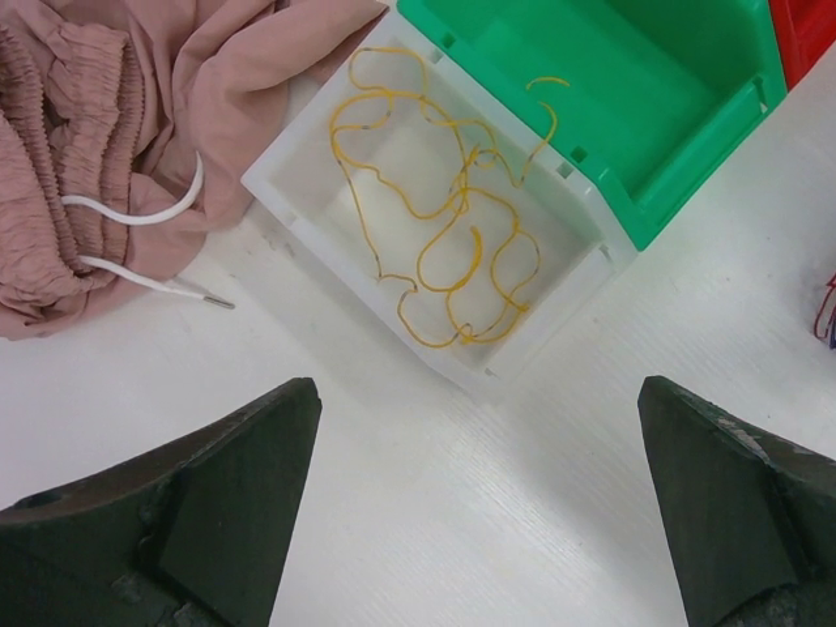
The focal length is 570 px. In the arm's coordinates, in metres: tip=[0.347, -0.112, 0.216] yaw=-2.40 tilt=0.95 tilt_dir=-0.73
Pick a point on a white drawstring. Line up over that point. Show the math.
White drawstring: pixel (135, 221)
Where the gripper would land: (522, 365)
Offset right in the picture ≈ -0.220 m
Offset up in the picture ≈ 0.085 m
Picture right, in the arm's axes = (cos(yaw), sin(yaw)) = (cos(-2.40), sin(-2.40)) = (-0.737, -0.675)
Picture up, in the arm's axes = (-sin(yaw), cos(yaw)) = (0.675, -0.737)
Move = offset right × picture right + offset up × picture up = -0.220 × (-0.737, -0.675) + 0.085 × (0.675, -0.737) = (0.220, 0.086) m
Target = tip + move = (0.347, -0.112) + (0.220, 0.086) = (0.567, -0.026) m
Distance to move = √(0.220² + 0.086²) = 0.236 m
Lined up before moving (within 0.02 m)? 0.236 ≥ 0.02, so no
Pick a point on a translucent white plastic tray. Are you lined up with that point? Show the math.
Translucent white plastic tray: pixel (297, 182)
Where the gripper would land: (522, 365)
Offset right in the picture ≈ -0.123 m
Offset up in the picture ≈ 0.104 m
Picture right, in the arm's axes = (cos(yaw), sin(yaw)) = (cos(-2.40), sin(-2.40)) = (-0.737, -0.675)
Picture up, in the arm's axes = (-sin(yaw), cos(yaw)) = (0.675, -0.737)
Move = offset right × picture right + offset up × picture up = -0.123 × (-0.737, -0.675) + 0.104 × (0.675, -0.737) = (0.161, 0.006) m
Target = tip + move = (0.347, -0.112) + (0.161, 0.006) = (0.508, -0.106) m
Distance to move = √(0.161² + 0.006²) = 0.161 m
Lined up (within 0.02 m)? 0.161 ≥ 0.02, so no
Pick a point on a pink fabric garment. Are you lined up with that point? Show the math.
Pink fabric garment: pixel (81, 90)
Where the gripper would land: (522, 365)
Offset right in the picture ≈ -0.255 m
Offset up in the picture ≈ 0.164 m
Picture right, in the arm's axes = (cos(yaw), sin(yaw)) = (cos(-2.40), sin(-2.40)) = (-0.737, -0.675)
Picture up, in the arm's axes = (-sin(yaw), cos(yaw)) = (0.675, -0.737)
Move = offset right × picture right + offset up × picture up = -0.255 × (-0.737, -0.675) + 0.164 × (0.675, -0.737) = (0.299, 0.051) m
Target = tip + move = (0.347, -0.112) + (0.299, 0.051) = (0.646, -0.061) m
Distance to move = √(0.299² + 0.051²) = 0.303 m
Lined up (within 0.02 m)? 0.303 ≥ 0.02, so no
